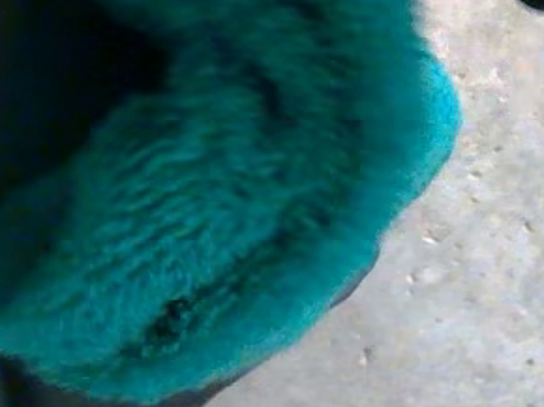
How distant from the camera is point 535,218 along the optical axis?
53.4cm

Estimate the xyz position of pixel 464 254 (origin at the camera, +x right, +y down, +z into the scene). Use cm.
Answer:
(14.8, 3.9, 55.9)

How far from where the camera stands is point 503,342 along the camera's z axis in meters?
0.570

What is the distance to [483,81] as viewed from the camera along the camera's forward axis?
518 mm

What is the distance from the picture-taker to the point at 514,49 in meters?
0.505

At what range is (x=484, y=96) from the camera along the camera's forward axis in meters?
0.520

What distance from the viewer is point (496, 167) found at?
53.2 cm

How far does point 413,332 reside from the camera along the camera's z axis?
23.25 inches

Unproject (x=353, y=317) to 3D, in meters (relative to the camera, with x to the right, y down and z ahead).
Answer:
(0.067, 0.094, 0.603)

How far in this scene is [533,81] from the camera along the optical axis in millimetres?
507

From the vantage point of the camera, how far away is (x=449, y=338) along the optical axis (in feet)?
1.912

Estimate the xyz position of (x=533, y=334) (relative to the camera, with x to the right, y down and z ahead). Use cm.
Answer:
(20.3, 10.2, 56.0)
